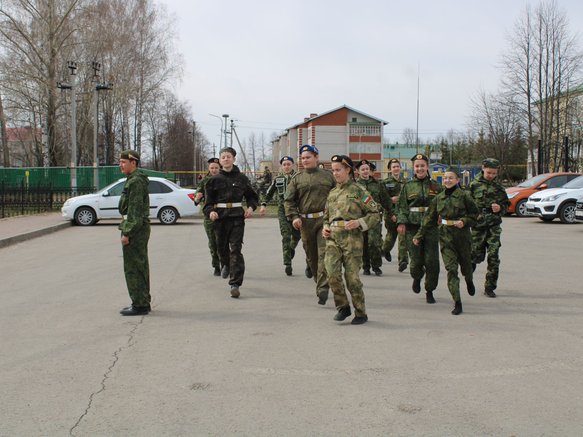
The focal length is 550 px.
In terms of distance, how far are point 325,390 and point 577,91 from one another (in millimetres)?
42060

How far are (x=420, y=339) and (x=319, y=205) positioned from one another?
2435 millimetres

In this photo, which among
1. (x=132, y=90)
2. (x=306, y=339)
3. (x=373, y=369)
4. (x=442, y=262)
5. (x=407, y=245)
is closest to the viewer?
(x=373, y=369)

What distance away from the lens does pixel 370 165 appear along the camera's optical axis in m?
9.73

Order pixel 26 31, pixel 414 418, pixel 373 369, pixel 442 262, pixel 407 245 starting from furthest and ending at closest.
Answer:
pixel 26 31, pixel 442 262, pixel 407 245, pixel 373 369, pixel 414 418

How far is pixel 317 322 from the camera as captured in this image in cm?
604

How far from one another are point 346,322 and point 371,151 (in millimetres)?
67730

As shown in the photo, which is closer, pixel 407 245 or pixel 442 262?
pixel 407 245

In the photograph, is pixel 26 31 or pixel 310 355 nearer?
pixel 310 355

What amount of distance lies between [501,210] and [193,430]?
18.3 ft

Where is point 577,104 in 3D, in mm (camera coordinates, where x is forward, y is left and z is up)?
(44702, -23118, 9238)

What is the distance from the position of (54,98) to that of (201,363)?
128 ft

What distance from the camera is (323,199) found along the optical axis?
23.5ft

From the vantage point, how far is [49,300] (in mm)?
7270

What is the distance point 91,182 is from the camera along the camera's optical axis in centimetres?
3678

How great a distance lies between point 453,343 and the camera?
5.20 metres

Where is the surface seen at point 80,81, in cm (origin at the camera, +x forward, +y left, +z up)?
(4349, 1668, 1086)

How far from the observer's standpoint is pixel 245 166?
57.1m

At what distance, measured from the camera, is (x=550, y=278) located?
8.72 metres

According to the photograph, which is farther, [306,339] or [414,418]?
[306,339]

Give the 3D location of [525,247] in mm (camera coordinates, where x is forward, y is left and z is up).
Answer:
(12697, -5376, -663)

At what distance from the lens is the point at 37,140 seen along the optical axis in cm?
4306

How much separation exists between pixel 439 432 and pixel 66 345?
3566mm
